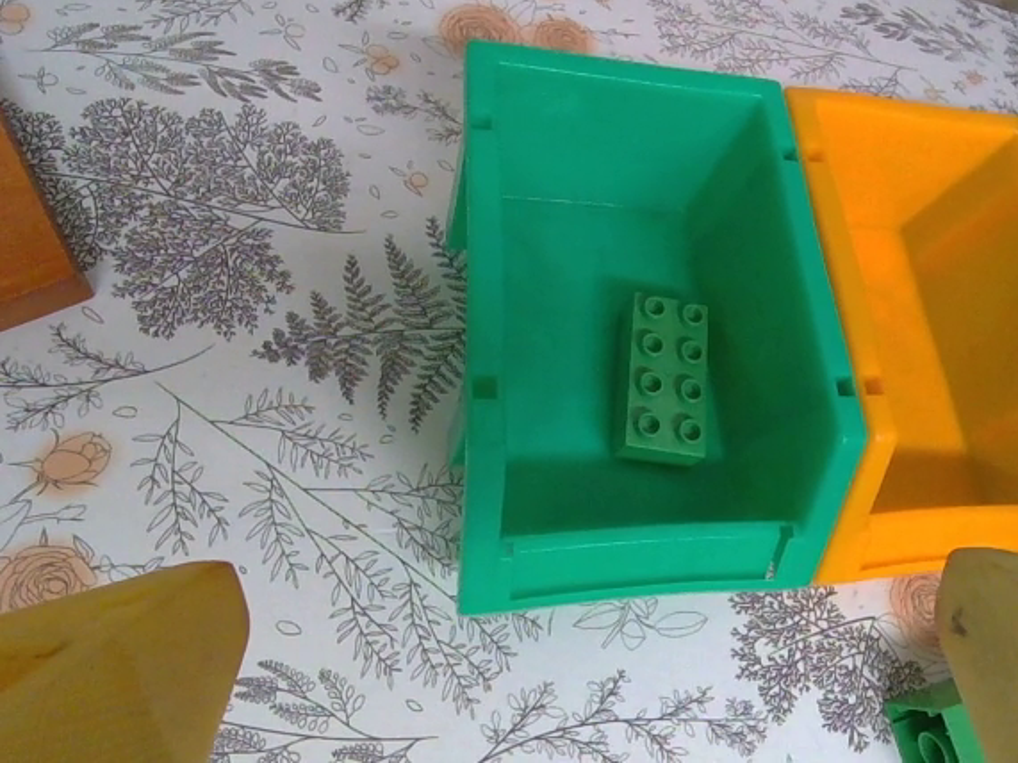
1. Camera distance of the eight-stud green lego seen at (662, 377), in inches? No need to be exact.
10 inches
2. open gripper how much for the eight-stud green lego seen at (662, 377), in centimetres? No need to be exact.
3 centimetres
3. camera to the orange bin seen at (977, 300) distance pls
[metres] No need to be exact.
0.31 metres
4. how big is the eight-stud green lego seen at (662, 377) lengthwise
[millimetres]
66 millimetres
